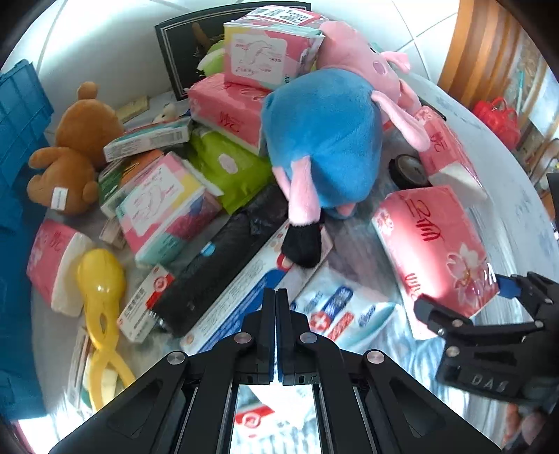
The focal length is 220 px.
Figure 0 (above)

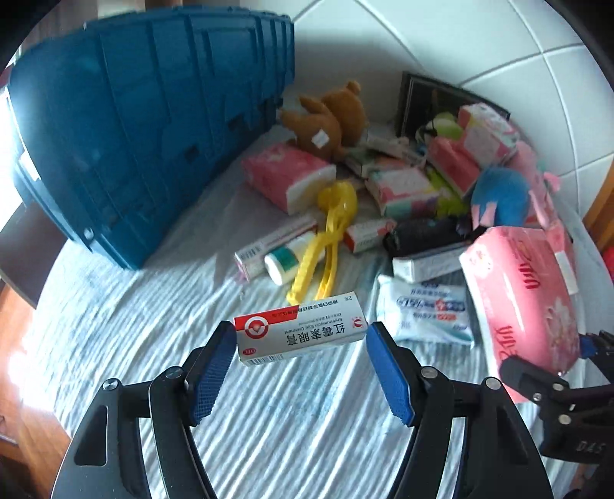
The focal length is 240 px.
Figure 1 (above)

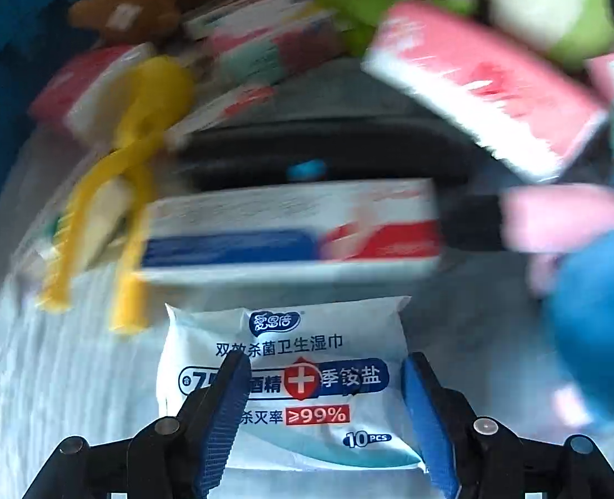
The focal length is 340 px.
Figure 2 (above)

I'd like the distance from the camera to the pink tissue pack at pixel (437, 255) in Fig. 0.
Estimated at 121 millimetres.
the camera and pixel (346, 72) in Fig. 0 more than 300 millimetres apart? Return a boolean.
false
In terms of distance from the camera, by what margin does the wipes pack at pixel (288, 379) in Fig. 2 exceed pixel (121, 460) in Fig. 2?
Something like 44 millimetres.
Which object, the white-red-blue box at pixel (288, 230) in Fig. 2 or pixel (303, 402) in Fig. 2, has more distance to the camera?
I think the white-red-blue box at pixel (288, 230) in Fig. 2.
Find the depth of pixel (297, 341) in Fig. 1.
116 millimetres from the camera.
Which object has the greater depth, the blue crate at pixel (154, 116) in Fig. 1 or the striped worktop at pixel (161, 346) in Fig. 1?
The striped worktop.
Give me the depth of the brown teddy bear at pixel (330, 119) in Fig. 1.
I'd estimate 342 millimetres.
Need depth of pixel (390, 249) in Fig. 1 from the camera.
It's 258 millimetres away.
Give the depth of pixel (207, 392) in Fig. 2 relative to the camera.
Somewhere near 90 millimetres.
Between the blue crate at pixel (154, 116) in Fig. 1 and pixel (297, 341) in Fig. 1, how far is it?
229 millimetres or so.
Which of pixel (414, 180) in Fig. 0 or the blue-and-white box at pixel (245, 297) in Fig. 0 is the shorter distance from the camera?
The blue-and-white box at pixel (245, 297) in Fig. 0, I think.
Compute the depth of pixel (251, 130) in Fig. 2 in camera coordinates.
Maybe 154 millimetres.
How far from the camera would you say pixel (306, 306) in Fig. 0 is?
Estimated at 135 millimetres.
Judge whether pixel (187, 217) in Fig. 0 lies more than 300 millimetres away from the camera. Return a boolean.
false
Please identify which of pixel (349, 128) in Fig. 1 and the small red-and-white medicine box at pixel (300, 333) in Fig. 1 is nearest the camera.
The small red-and-white medicine box at pixel (300, 333) in Fig. 1, I think.
